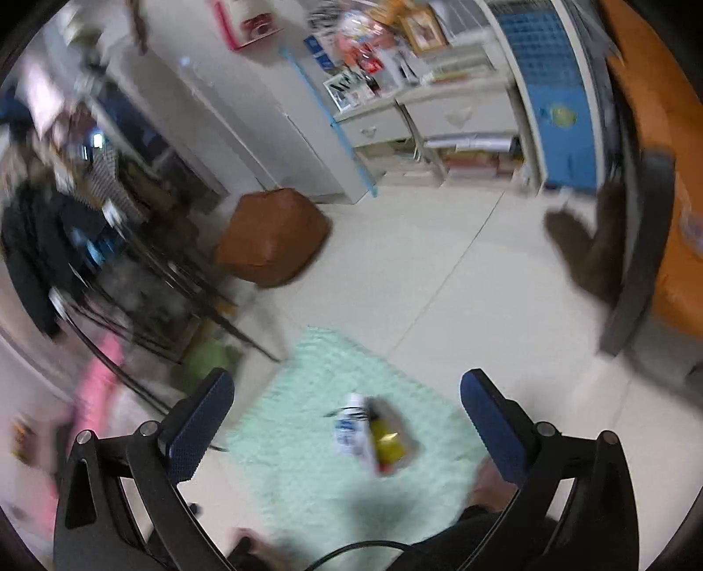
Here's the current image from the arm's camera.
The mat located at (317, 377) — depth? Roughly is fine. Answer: Close to 76 cm.
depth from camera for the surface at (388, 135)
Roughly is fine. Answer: 101 cm, roughly.
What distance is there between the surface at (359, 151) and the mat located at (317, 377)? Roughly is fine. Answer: Best guess: 107 cm.
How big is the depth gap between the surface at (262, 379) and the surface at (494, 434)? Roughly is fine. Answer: Around 83 cm deeper.
